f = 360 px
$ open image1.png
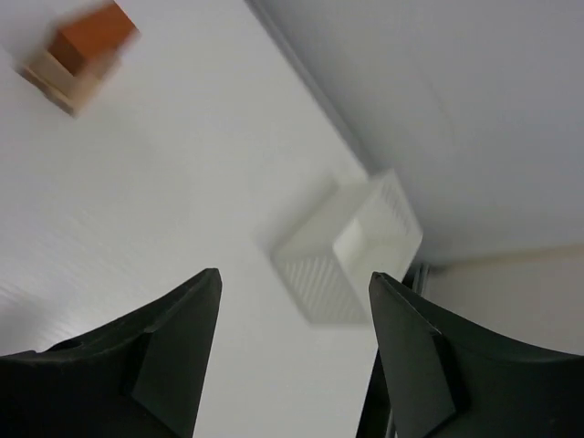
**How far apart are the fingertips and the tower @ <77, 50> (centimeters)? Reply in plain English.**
The gap between the jaw tips and the tower @ <77, 50> is about 24.4 centimeters.

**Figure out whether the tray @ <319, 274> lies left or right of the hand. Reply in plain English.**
The side of the gripper that the tray @ <319, 274> is on is the right.

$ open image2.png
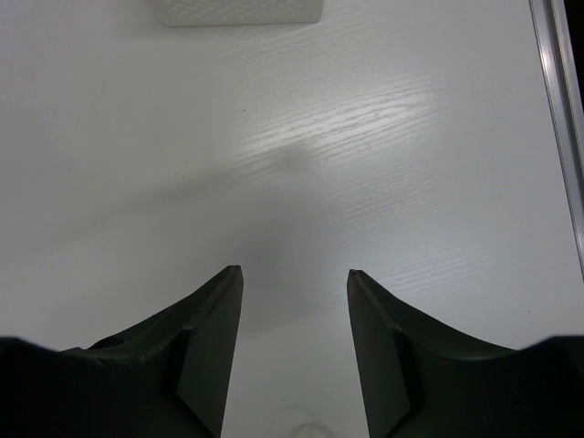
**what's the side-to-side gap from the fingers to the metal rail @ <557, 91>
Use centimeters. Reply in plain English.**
Seen from the wrist camera, the metal rail @ <557, 91> is offset from the fingertips by 21.1 centimeters right.

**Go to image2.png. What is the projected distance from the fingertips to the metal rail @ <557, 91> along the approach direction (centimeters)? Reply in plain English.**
Along where the gripper points, the separation between its tips and the metal rail @ <557, 91> is 18.1 centimeters.

